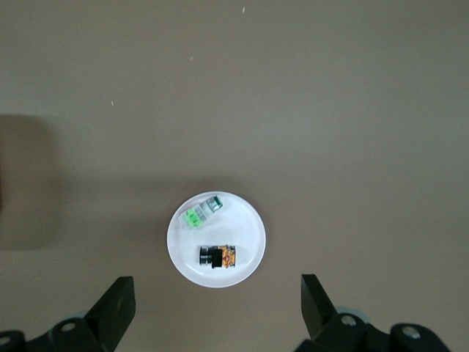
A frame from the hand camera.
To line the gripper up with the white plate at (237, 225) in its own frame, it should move 0.016 m to the right and 0.075 m down.
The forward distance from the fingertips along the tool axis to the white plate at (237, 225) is 0.368 m.
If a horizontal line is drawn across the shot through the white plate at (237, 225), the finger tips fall below it.
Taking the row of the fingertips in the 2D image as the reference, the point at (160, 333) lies below it.
